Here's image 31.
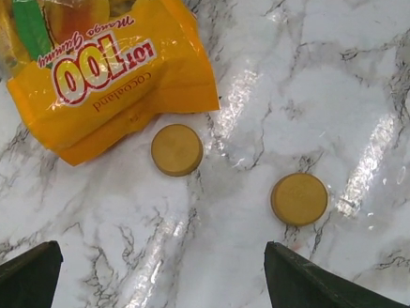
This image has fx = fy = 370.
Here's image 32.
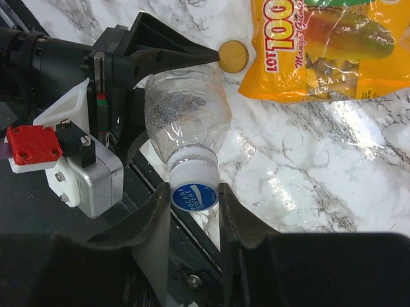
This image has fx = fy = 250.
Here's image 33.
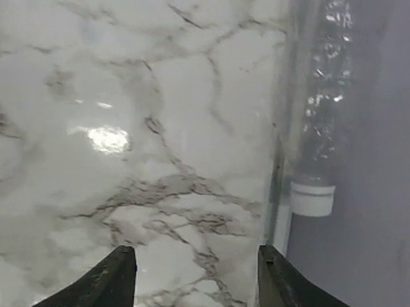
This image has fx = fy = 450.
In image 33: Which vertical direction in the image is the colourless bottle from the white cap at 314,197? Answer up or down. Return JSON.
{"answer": "up"}
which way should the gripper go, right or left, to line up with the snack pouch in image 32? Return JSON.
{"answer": "right"}
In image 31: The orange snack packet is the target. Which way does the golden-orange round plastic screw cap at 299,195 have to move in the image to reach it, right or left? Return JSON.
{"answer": "left"}
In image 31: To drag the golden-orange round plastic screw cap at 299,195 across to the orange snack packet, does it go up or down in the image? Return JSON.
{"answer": "up"}
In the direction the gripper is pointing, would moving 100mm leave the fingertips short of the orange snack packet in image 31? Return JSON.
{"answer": true}
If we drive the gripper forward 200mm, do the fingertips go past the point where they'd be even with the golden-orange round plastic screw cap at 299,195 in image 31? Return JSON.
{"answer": true}
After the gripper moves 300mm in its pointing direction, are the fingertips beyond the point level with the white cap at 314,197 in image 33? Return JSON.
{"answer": true}
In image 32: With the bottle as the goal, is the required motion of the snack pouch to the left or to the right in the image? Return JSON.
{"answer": "left"}
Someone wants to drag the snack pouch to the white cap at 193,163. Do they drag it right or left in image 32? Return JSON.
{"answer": "left"}
